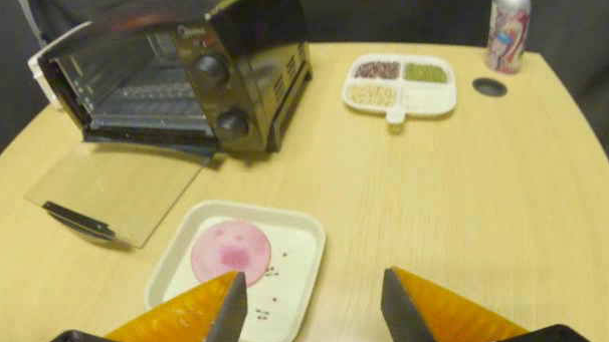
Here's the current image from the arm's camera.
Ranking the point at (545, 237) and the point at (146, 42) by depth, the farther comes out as the point at (146, 42).
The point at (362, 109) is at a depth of 41 cm.
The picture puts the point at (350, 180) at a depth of 33 cm.
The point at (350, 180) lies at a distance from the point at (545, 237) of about 21 cm.
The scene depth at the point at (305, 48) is 46 cm.
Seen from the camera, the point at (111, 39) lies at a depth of 29 cm.
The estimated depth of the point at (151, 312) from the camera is 10 cm.
